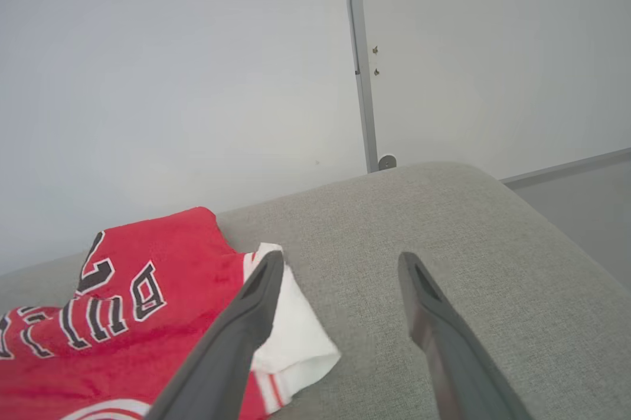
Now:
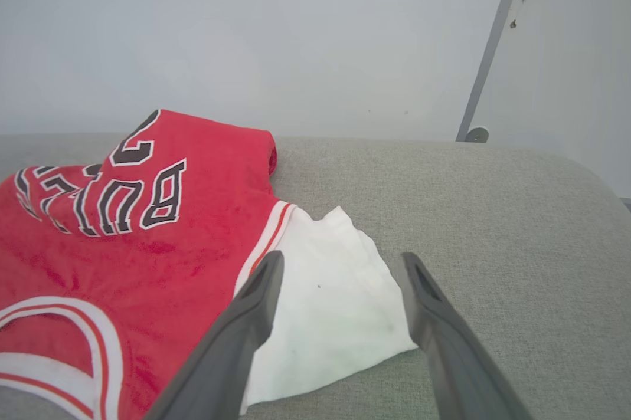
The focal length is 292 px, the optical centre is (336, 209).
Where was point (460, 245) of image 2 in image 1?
[365, 260]
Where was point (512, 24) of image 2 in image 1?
[375, 72]
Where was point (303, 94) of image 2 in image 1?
[225, 174]
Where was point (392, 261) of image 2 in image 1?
[312, 291]
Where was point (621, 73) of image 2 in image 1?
[475, 81]
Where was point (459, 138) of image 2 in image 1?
[371, 170]
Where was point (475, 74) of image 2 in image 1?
[360, 117]
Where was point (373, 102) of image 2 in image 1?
[288, 163]
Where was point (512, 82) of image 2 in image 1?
[395, 113]
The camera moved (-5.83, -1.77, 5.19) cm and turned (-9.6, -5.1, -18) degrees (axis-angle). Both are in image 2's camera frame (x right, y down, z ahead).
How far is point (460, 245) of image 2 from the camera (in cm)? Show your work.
In image 1: (365, 260)
Lens distortion: small
Corrected for the turn = (365, 260) rotated by (9.6, 5.1, 18) degrees = (381, 222)
Shift in x = 381 - 460 = -79 px
Pixels from centre = 381 - 336 = 45 px
Depth = (focal length * move right - pixels from centre * move ahead) / shift = (292 * (-5.83) - 45 * 5.19) / (-79) = (-1702.36 - 233.55) / (-79) = -1935.91 / (-79) = 24.5 cm
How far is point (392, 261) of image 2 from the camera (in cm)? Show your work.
In image 1: (312, 291)
Lens distortion: small
Corrected for the turn = (312, 291) rotated by (9.6, 5.1, 18) degrees = (322, 234)
Shift in x = 322 - 392 = -70 px
Pixels from centre = 322 - 336 = -14 px
Depth = (focal length * move right - pixels from centre * move ahead) / shift = (292 * (-5.83) - (-14) * 5.19) / (-70) = (-1702.36 - (-72.66)) / (-70) = -1629.7 / (-70) = 23.3 cm
